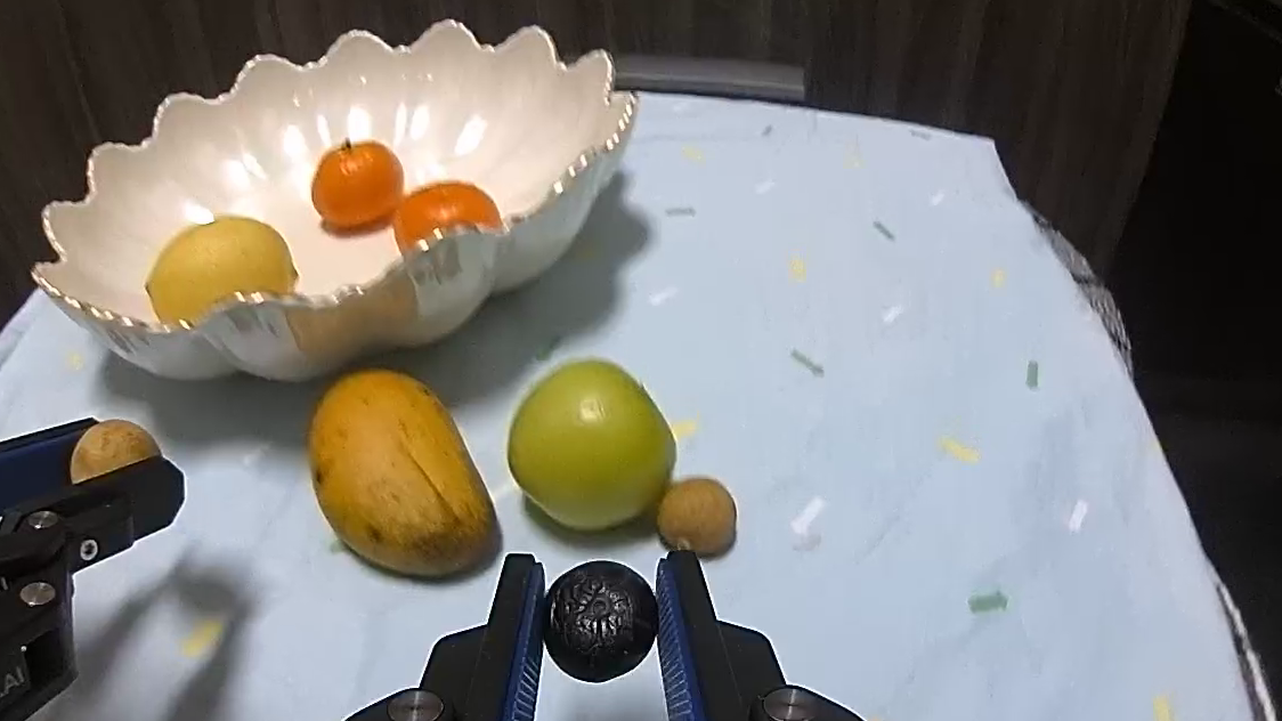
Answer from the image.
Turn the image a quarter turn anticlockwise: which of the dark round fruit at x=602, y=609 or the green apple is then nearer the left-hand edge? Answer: The green apple.
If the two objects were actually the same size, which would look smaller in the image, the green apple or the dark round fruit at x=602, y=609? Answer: The green apple.
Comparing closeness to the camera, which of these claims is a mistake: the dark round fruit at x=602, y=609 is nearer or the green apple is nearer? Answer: The green apple is nearer.
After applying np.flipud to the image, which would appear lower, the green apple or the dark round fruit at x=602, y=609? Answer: The green apple.
